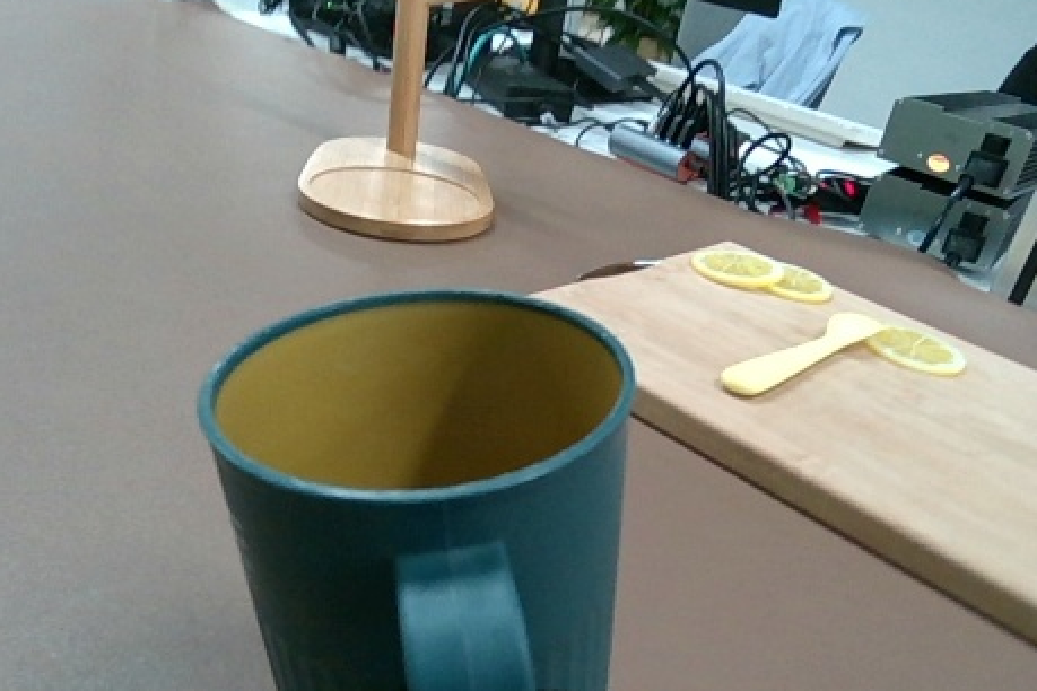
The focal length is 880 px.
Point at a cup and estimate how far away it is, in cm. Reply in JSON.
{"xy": [421, 445], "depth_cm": 19.9}
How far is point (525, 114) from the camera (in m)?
0.998
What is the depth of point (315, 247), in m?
0.536
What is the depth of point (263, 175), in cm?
63.8
